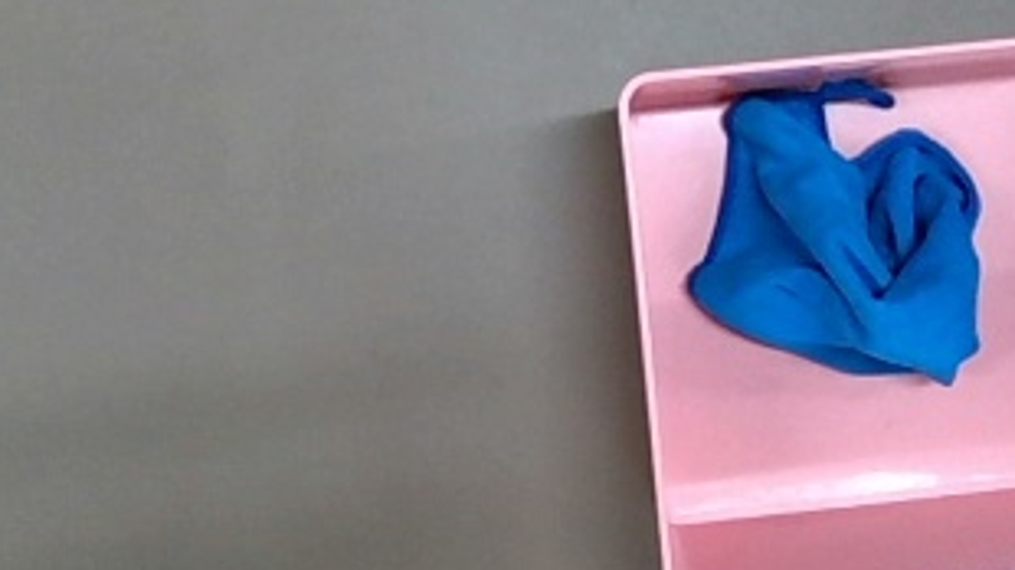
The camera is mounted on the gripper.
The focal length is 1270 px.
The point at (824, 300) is 4.6 cm above the table.
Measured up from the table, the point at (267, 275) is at 0.0 cm.
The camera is 64.5 cm above the table.
